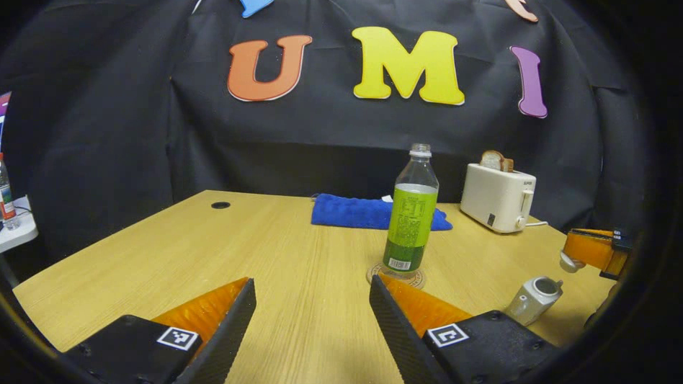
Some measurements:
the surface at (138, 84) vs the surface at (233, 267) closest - the surface at (233, 267)
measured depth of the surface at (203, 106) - 637 millimetres
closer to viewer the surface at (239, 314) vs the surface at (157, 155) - the surface at (239, 314)
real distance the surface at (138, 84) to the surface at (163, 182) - 429 millimetres
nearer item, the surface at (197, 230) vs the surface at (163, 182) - the surface at (197, 230)
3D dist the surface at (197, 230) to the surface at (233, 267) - 166 millimetres
